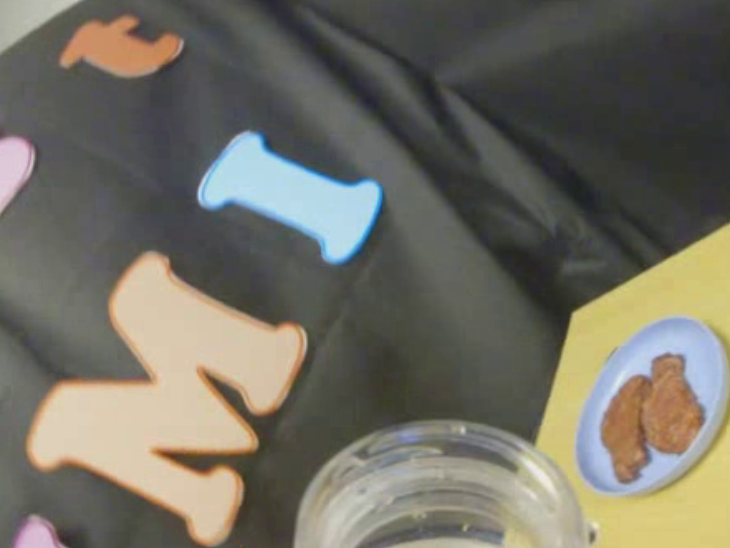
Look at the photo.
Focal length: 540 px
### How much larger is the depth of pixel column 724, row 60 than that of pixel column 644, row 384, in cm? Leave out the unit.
26.4

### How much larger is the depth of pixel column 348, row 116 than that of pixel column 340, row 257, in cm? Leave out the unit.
16.0

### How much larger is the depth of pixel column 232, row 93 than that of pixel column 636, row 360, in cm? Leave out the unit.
49.6

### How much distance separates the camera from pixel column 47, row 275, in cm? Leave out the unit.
71.4

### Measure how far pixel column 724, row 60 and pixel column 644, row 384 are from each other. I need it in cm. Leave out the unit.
71.0

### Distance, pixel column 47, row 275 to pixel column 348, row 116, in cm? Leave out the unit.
59.8

